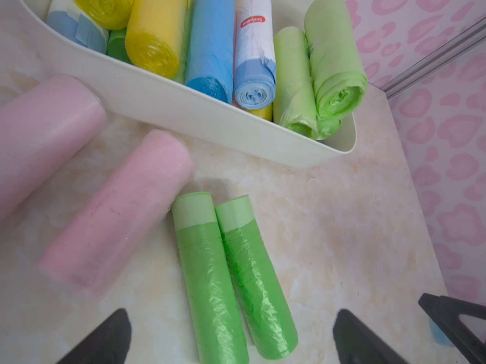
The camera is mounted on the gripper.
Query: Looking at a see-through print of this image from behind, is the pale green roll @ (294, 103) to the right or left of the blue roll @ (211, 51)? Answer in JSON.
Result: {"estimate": "left"}
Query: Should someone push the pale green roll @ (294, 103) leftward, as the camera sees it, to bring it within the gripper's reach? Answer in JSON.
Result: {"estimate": "yes"}
